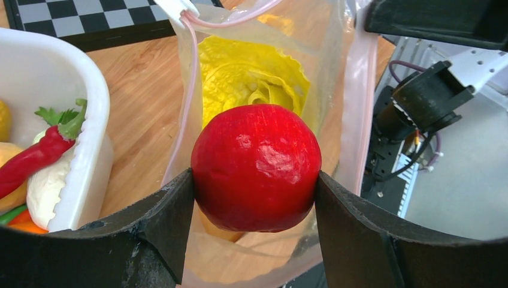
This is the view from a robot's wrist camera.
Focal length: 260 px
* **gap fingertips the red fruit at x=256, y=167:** 3.3 cm
